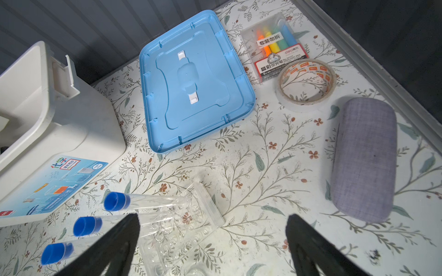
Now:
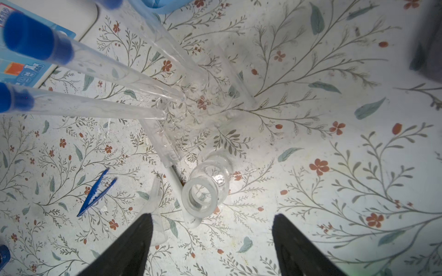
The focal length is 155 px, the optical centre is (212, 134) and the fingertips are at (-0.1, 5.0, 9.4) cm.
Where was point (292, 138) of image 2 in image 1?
[255, 254]
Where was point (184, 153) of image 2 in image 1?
[169, 266]
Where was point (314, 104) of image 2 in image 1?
[267, 224]
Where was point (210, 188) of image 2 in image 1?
out of view
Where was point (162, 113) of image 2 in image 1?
[155, 226]
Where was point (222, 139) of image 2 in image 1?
[201, 253]
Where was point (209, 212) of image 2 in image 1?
out of view
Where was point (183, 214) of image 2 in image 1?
out of view
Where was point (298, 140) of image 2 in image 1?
[260, 256]
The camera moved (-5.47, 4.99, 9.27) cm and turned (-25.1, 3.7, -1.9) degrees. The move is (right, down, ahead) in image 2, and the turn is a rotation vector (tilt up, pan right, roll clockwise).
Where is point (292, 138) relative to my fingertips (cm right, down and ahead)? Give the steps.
Match in image 1: (255, 254)
Lens distortion: small
Corrected for the turn = (255, 254) rotated by (25.1, -3.7, 1.9) degrees = (235, 169)
Disparity in x = 235 - 292 = -57 px
Pixels from centre = 235 - 212 = 23 px
Depth = (focal length * move right - pixels from centre * move ahead) / disparity = (155 * (-5.47) - 23 * 9.27) / (-57) = (-847.85 - 213.21) / (-57) = -1061.06 / (-57) = 18.6 cm
Right of the camera = (x - centre x) * depth / focal length = (292 - 212) * 18.6 / 155 = 9.6 cm
Down from the camera = (y - centre y) * depth / focal length = (138 - 134) * 18.6 / 155 = 0.5 cm
Offset = (right, down, depth) - fingertips = (9.6, 0.5, 18.6) - (-0.1, 5.0, 9.4) = (9.7, -4.5, 9.2) cm
Is that point where the fingertips would close? no
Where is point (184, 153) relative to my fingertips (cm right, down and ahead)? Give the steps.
Match in image 1: (169, 266)
Lens distortion: small, but non-square pixels can throw off triangulation
Estimated depth ≈ 22.6 cm
Right of the camera ≈ -4.2 cm
Down from the camera ≈ 2.6 cm
Offset = (right, down, depth) - fingertips = (-4.2, 2.6, 22.6) - (-0.1, 5.0, 9.4) = (-4.1, -2.4, 13.2) cm
Is that point where the fingertips would close? no
